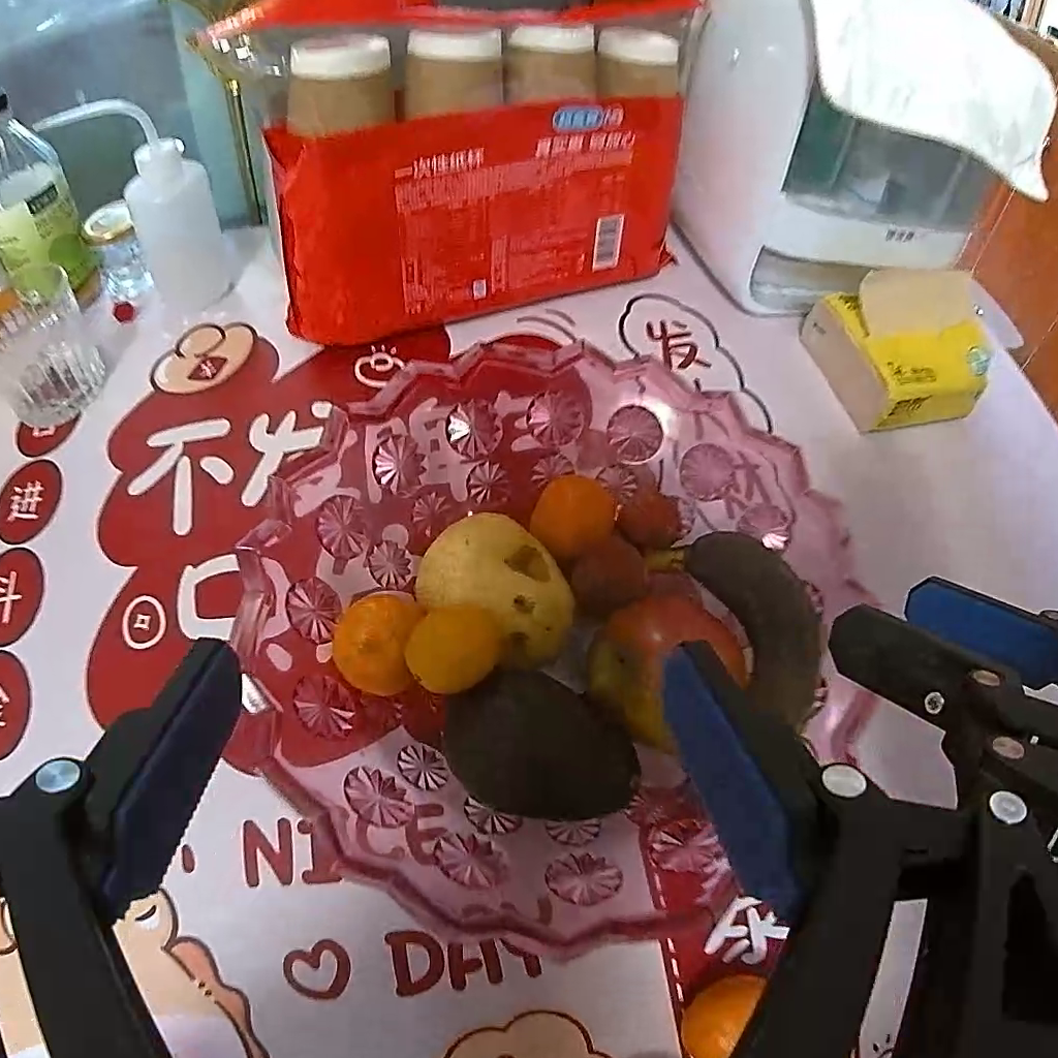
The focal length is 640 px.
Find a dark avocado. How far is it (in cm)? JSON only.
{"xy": [536, 743], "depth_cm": 21.3}
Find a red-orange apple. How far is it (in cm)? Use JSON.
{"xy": [640, 645], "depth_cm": 23.8}
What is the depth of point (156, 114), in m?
0.434
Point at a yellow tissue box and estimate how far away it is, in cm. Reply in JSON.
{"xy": [903, 361], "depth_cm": 34.8}
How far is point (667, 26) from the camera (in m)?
0.325
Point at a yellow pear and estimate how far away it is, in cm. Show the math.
Position in the image: (495, 572)
Opposite edges: (431, 544), (574, 619)
Apparent span = sqrt((574 - 431)^2 + (619 - 544)^2) = 161 px
Actual span ≈ 6.8 cm
Distance = focal length * actual span / apparent span = 640 * 6.8 / 161 = 27.0 cm
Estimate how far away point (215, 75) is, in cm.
42.2
